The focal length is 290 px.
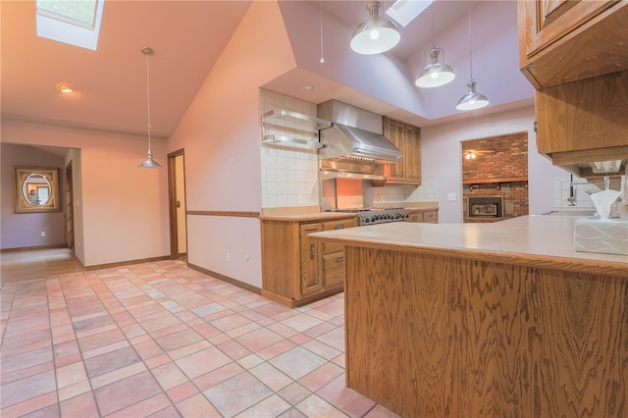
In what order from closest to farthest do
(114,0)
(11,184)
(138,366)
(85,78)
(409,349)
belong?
(409,349) → (138,366) → (114,0) → (85,78) → (11,184)

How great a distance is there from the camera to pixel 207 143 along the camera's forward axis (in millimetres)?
4328

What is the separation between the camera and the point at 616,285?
920 millimetres

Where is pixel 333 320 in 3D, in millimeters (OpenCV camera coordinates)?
(179, 1039, 2686)

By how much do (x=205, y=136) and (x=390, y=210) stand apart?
9.74ft

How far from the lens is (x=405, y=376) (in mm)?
1423

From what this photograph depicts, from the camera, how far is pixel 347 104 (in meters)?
4.01

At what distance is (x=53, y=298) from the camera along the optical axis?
3447 mm

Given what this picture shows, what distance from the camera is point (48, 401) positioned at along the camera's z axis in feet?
5.37

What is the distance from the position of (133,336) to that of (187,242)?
8.87ft

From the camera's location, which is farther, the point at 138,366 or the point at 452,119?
the point at 452,119

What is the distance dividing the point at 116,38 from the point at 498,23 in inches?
193

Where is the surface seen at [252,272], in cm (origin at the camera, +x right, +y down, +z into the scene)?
(-76, 79, 358)

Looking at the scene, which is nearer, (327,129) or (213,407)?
(213,407)

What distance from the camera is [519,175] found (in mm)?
7703

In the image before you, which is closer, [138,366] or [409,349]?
[409,349]

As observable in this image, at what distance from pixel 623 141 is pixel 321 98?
10.2ft

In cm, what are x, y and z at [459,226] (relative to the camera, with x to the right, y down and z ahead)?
(95, 11, 187)

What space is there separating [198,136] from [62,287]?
9.22 feet

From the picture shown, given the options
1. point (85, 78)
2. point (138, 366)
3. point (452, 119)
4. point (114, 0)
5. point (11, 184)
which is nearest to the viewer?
point (138, 366)

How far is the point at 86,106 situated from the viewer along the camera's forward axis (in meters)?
4.21

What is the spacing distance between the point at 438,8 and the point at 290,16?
234 cm

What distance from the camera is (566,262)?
87cm
